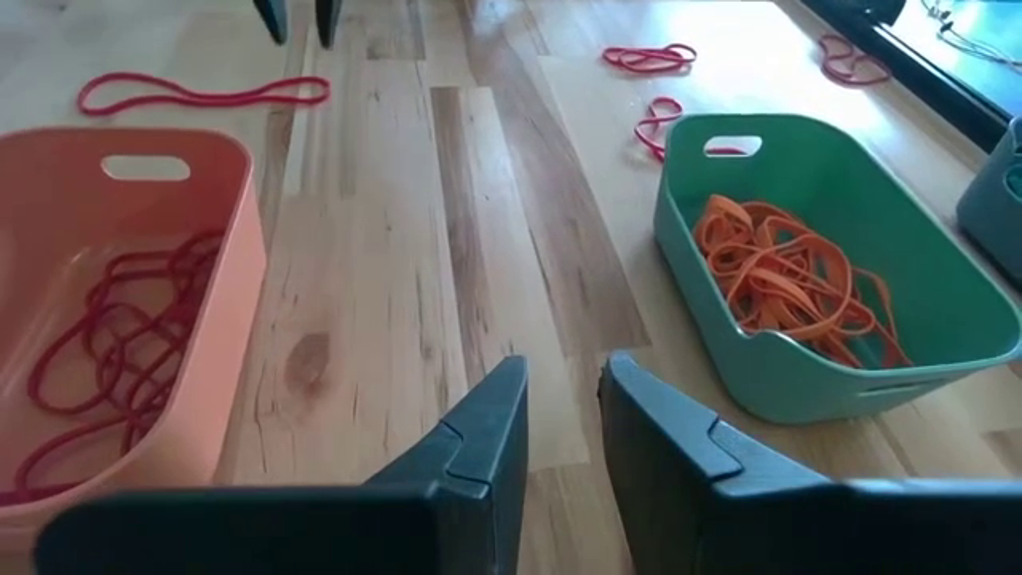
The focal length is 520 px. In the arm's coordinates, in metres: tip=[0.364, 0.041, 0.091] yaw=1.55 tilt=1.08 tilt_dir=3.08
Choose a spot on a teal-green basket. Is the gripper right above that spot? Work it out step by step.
Teal-green basket: at (831, 272)
Going straight down, the gripper lands at: (527, 528)
Error right in the picture ≈ 0.144 m
Error up in the picture ≈ 0.112 m
Picture right, in the arm's axes = (cos(yaw), sin(yaw)) = (cos(1.55), sin(1.55)) = (0.021, 1.000)
Picture up, in the arm's axes = (-sin(yaw), cos(yaw)) = (-1.000, 0.021)
Move = error right × picture right + error up × picture up = 0.144 × (0.021, 1.000) + 0.112 × (-1.000, 0.021) = (-0.109, 0.146) m
New position = tip + move = (0.364, 0.041) + (-0.109, 0.146) = (0.255, 0.187) m
Length of the move = √((-0.109)² + 0.146²) = 0.182 m
Lined up (within 0.02 m)? 0.182 ≥ 0.02, so no
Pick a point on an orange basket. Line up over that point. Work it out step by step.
Orange basket: at (112, 304)
Going straight down, the gripper lands at: (527, 528)
Error right in the picture ≈ -0.179 m
Error up in the picture ≈ 0.080 m
Picture right, in the arm's axes = (cos(yaw), sin(yaw)) = (cos(1.55), sin(1.55)) = (0.021, 1.000)
Picture up, in the arm's axes = (-sin(yaw), cos(yaw)) = (-1.000, 0.021)
Move = error right × picture right + error up × picture up = -0.179 × (0.021, 1.000) + 0.080 × (-1.000, 0.021) = (-0.084, -0.177) m
New position = tip + move = (0.364, 0.041) + (-0.084, -0.177) = (0.280, -0.136) m
Length of the move = √((-0.084)² + (-0.177)²) = 0.196 m
Lined up before moving (within 0.02 m)? 0.196 ≥ 0.02, so no
